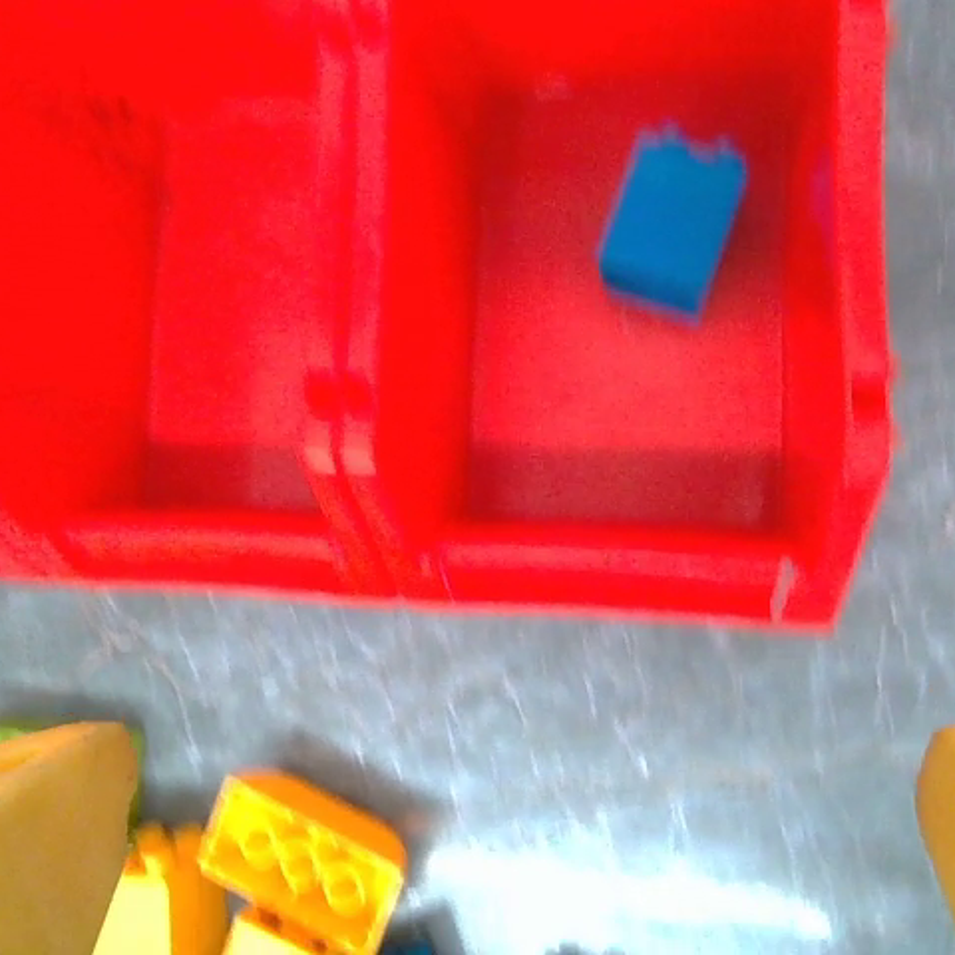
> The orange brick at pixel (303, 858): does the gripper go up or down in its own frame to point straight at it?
down
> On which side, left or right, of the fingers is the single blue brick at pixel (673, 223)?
right
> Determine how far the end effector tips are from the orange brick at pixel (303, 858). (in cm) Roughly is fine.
19 centimeters
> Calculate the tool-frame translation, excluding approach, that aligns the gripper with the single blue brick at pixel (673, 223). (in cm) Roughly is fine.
4 centimeters right; 4 centimeters up
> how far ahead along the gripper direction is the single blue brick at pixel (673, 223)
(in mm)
153 millimeters
